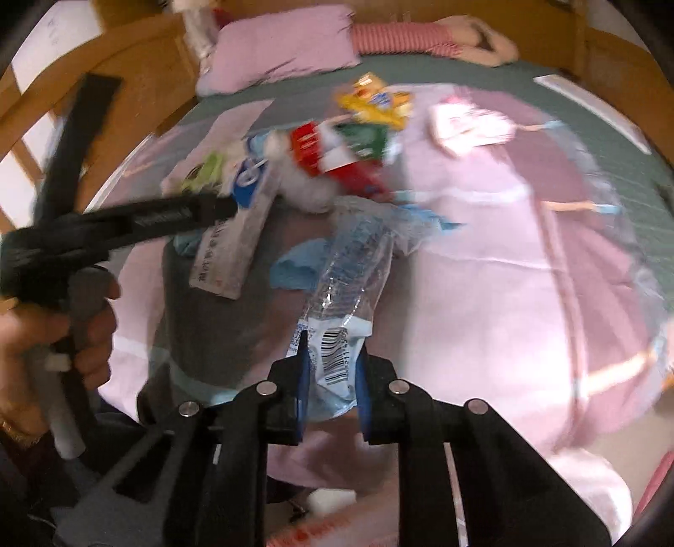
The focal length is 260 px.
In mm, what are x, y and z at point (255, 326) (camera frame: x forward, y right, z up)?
(202, -64, -43)

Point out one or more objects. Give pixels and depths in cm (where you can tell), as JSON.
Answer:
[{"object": "crushed bottle", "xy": [349, 286]}, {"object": "red pack", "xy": [332, 152], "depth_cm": 18.9}, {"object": "yellow wrapper", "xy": [374, 100], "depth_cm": 31.5}, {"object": "box", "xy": [236, 235], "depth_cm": 21.0}, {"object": "pillow", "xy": [286, 46]}]

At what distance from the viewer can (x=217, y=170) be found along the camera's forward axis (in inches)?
11.43

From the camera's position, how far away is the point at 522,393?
0.446 ft

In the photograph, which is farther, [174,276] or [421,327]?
[174,276]

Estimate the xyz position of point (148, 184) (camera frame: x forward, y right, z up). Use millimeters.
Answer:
(400, -372, 178)

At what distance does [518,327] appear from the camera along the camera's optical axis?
161 millimetres

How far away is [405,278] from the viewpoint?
0.197m

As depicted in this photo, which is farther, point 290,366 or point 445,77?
point 445,77

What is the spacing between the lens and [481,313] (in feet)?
0.570

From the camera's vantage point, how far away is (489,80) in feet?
1.532

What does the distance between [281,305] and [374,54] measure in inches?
38.67

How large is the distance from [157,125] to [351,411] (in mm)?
950

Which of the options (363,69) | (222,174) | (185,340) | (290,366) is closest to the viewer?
(290,366)

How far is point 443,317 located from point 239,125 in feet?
1.690

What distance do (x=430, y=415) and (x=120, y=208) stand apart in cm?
13.9

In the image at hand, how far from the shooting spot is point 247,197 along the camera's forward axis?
0.218 m

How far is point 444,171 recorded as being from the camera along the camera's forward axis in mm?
265
